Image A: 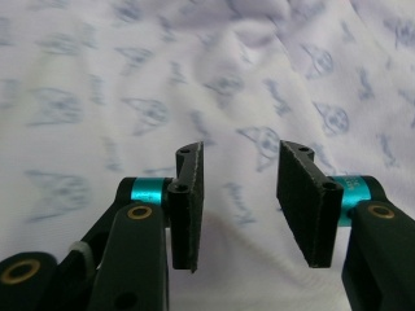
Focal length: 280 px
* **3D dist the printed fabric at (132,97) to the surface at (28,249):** 10.8 centimetres
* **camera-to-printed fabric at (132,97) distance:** 19.4 centimetres
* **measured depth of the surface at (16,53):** 20.4 centimetres
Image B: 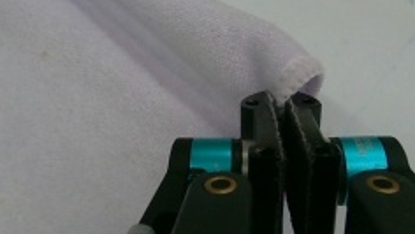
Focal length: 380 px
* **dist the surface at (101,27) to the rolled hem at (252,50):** 7.9 centimetres
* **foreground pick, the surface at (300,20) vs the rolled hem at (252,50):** the rolled hem at (252,50)
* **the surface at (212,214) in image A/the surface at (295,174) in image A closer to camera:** the surface at (295,174) in image A
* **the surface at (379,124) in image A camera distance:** 20.0 centimetres
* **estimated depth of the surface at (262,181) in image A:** 17.2 centimetres
